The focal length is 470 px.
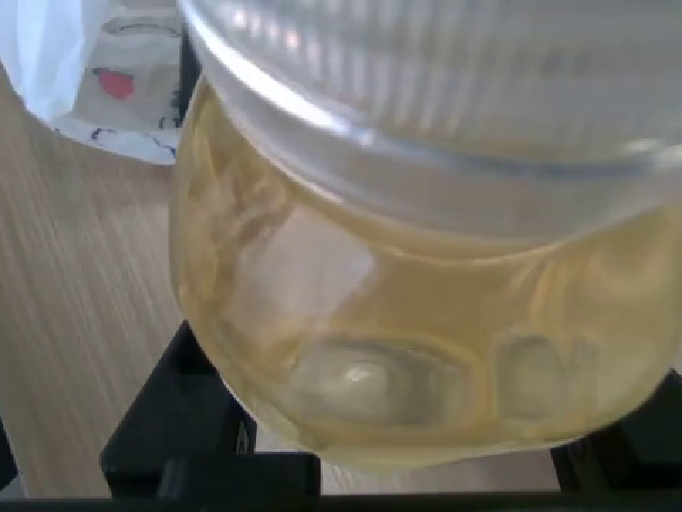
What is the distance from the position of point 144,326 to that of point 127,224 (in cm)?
7.3

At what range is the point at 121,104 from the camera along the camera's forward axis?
1.165 ft

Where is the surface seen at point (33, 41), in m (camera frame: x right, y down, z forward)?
(-0.186, -0.129, 0.280)

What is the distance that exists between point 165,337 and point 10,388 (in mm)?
87

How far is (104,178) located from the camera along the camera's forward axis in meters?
0.328

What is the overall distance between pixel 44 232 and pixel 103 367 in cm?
9.7

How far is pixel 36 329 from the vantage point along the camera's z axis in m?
0.281

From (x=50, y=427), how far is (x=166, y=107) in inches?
9.48

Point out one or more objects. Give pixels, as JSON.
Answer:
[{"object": "bottle", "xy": [432, 327]}]

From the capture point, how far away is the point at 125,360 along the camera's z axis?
0.292 metres

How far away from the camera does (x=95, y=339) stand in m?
0.291

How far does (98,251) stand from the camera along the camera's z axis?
0.309 metres

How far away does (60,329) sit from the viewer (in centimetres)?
28.6

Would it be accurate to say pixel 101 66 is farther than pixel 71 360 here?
Yes

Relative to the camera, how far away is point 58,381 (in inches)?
10.85

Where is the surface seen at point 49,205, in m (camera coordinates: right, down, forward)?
(-0.193, -0.034, 0.308)

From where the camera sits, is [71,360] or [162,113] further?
[162,113]

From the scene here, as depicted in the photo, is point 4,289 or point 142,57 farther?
point 142,57
